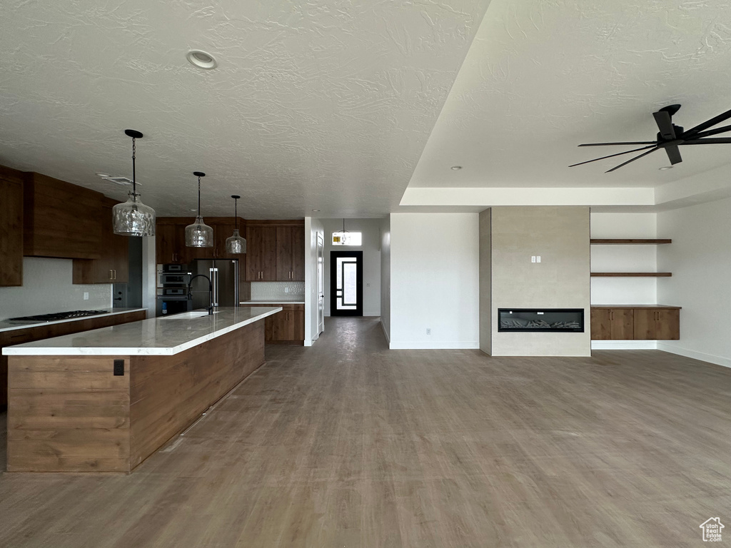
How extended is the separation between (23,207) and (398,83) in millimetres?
4350

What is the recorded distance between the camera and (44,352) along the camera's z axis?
2209 millimetres

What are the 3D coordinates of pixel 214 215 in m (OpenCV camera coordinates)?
(-2.84, -1.11, 6.51)

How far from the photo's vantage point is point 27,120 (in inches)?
97.1

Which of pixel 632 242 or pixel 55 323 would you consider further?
pixel 632 242

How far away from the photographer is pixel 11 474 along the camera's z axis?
7.34 feet

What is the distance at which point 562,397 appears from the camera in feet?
12.1

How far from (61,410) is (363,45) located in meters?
2.84

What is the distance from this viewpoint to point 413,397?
147 inches

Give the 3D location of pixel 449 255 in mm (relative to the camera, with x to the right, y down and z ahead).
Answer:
(1496, -337, 6176)

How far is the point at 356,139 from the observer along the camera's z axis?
108 inches

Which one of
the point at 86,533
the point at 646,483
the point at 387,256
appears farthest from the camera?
the point at 387,256

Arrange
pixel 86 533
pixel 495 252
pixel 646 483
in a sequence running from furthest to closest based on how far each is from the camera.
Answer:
pixel 495 252
pixel 646 483
pixel 86 533

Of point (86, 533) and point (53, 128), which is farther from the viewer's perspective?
point (53, 128)

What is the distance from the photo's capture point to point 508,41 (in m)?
1.92

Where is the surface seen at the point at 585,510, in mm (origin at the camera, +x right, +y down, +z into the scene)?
(1207, 1301, 1903)

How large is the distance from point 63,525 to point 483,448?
8.45ft

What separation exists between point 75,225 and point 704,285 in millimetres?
8979

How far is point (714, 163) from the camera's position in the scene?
419 centimetres

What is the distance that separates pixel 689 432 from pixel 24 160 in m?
6.46

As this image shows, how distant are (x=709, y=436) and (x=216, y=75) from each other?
4.40 metres

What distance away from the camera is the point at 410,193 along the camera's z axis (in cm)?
544
